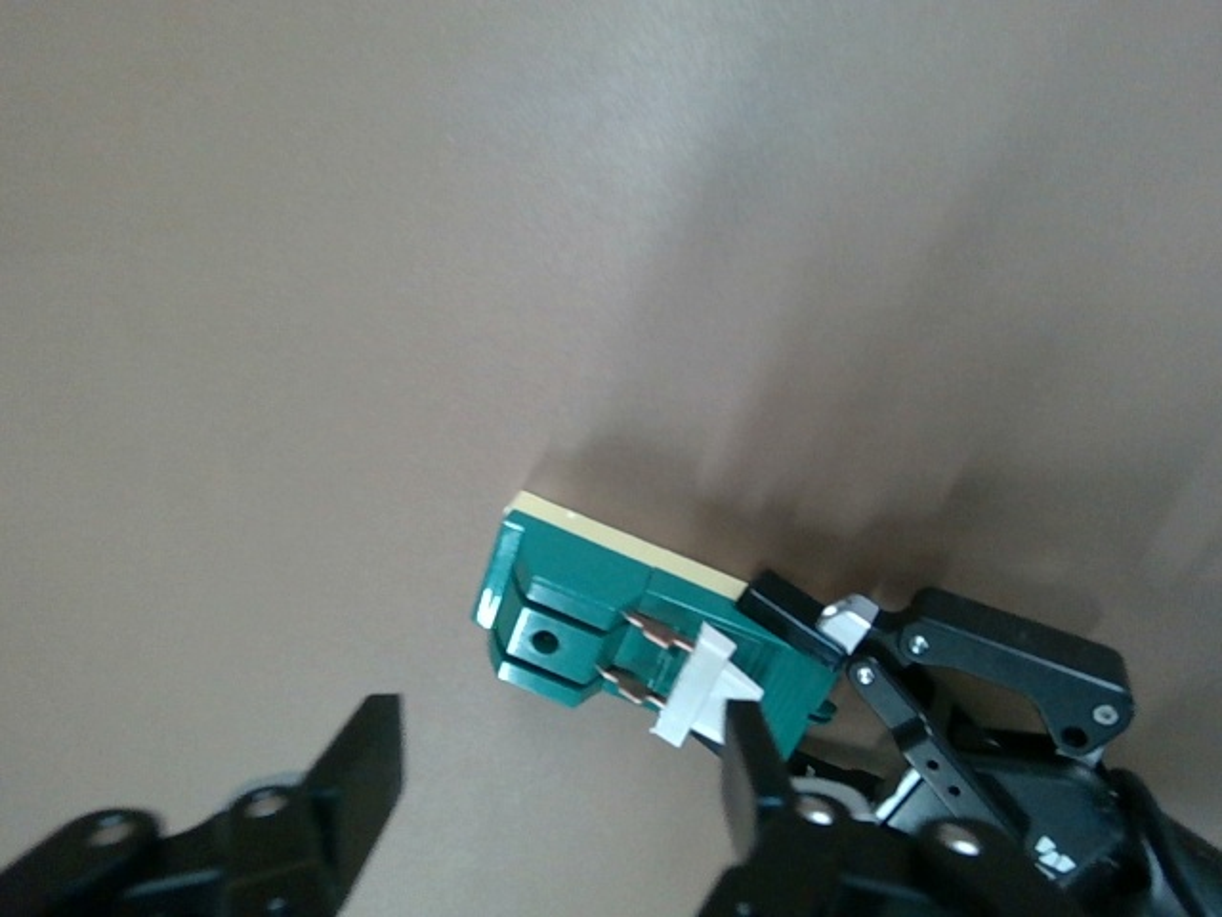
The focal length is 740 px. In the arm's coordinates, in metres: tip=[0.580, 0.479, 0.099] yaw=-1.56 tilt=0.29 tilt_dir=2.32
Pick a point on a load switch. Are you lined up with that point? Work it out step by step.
Load switch: pixel (602, 621)
Going straight down, the gripper lands at: (630, 579)
Gap right in the image ≈ -0.006 m
Gap up in the image ≈ -0.008 m
Image right, in the arm's axes = (cos(yaw), sin(yaw)) = (cos(-1.56), sin(-1.56)) = (0.011, -1.000)
Image up, in the arm's axes = (-sin(yaw), cos(yaw)) = (1.000, 0.011)
Move = gap right · image right + gap up · image up = -0.006 · (0.011, -1.000) + (-0.008) · (1.000, 0.011) = (-0.008, 0.006) m
Target = tip + move = (0.580, 0.479) + (-0.008, 0.006) = (0.572, 0.485) m
Distance to move = √((-0.008)² + 0.006²) = 0.010 m
Lined up (within 0.02 m)? 0.010 < 0.02, so yes
